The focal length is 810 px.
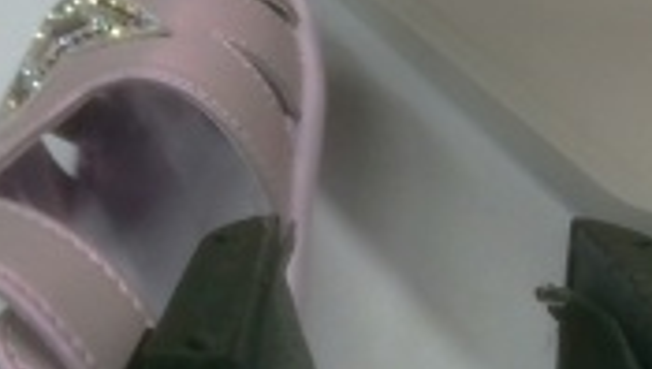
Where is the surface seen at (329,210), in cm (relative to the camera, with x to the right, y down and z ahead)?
(0.1, 0.7, 20.0)

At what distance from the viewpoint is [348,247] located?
19.3 centimetres

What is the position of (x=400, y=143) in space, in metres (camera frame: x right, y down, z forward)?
(0.020, -0.011, 0.213)

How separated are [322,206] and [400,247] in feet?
0.074

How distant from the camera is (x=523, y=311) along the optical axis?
182 mm

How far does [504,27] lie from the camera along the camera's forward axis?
0.758ft

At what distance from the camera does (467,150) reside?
8.32 inches

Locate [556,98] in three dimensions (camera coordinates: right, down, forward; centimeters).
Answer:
(6.1, -2.2, 21.2)

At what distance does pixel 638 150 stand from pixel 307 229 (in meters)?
0.087

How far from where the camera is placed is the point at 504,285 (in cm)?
18.6

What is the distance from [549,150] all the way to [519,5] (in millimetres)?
57

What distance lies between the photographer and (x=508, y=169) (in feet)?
0.682

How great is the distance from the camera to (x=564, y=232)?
196 millimetres

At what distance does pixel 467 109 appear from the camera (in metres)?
0.219

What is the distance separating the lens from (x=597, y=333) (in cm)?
8.9
